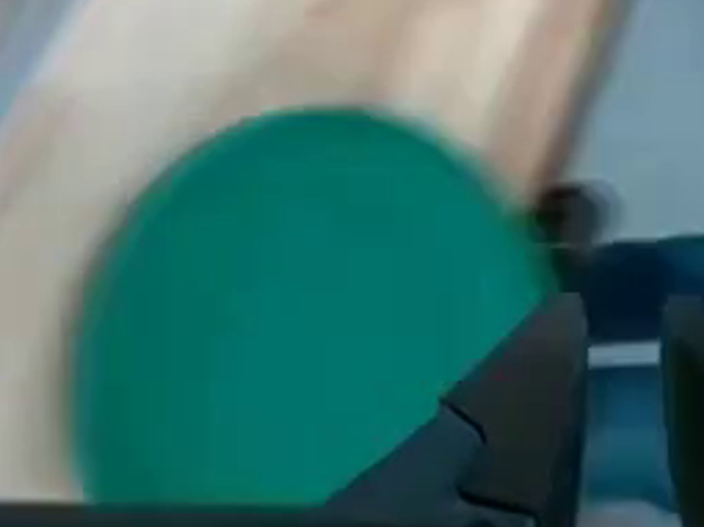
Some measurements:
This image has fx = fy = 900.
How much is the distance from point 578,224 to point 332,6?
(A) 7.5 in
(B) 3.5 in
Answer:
(A)
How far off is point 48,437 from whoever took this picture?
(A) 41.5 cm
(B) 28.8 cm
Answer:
(A)
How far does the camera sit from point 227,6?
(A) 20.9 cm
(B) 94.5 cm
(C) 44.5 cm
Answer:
(C)
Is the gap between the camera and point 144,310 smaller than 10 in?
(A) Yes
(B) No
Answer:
(B)
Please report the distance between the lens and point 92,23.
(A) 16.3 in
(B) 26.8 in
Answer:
(A)
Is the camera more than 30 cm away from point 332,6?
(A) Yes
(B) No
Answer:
(A)
